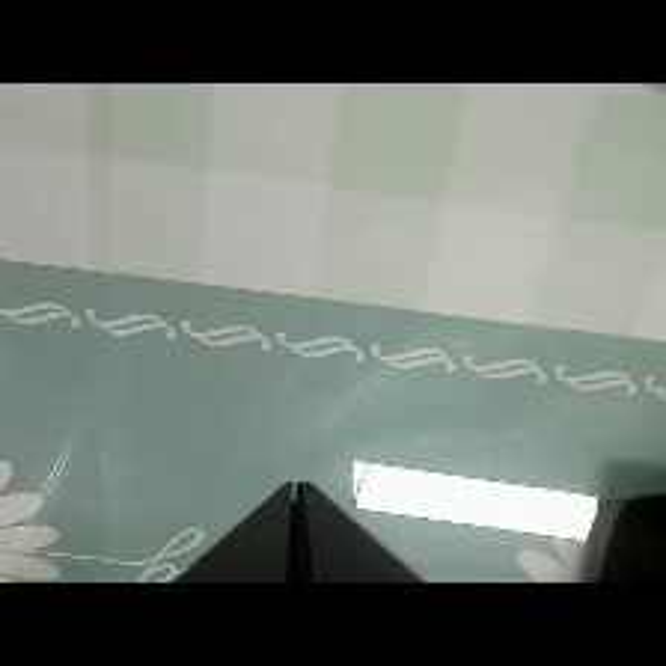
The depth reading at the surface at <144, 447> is 29.3 cm.
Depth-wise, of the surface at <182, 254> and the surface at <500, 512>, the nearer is the surface at <182, 254>.
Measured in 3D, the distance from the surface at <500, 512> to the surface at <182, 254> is 18.3 cm.
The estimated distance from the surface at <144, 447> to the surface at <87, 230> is 9.7 cm.
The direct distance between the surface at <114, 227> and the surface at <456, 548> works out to 21.0 cm.
